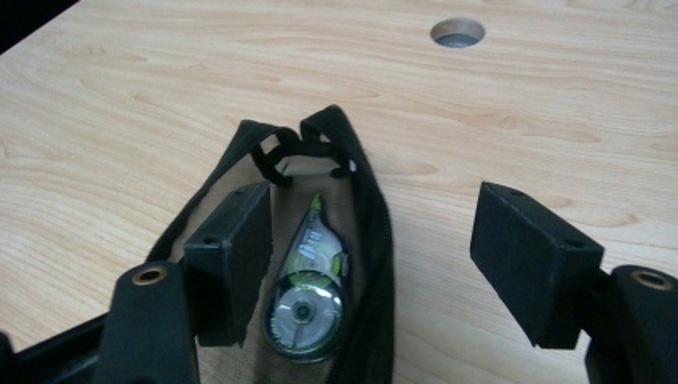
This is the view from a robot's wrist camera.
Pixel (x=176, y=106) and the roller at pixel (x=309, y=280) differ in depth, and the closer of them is the roller at pixel (x=309, y=280).
